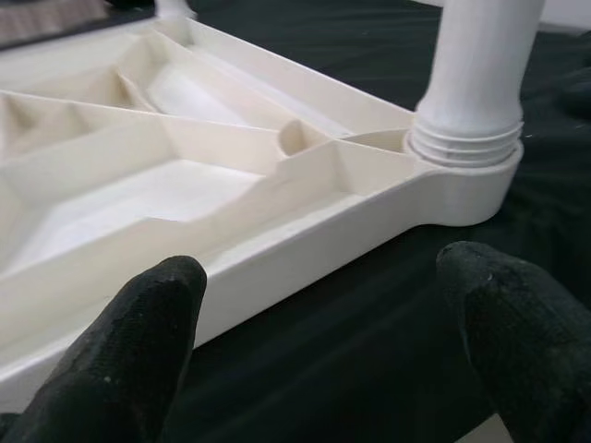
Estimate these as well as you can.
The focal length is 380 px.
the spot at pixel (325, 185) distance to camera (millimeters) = 229
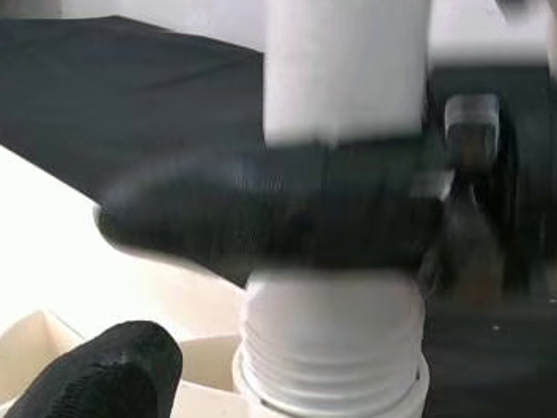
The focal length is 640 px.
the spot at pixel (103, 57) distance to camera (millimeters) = 910
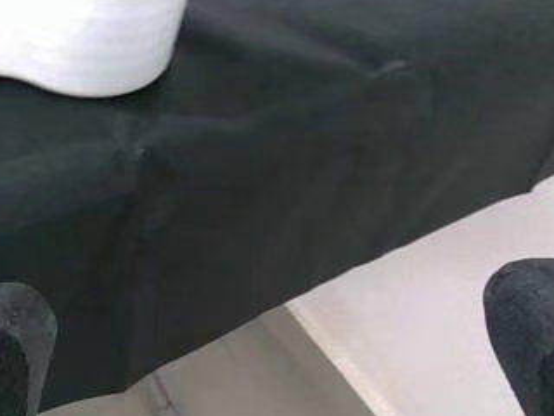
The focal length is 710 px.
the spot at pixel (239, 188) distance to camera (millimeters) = 238
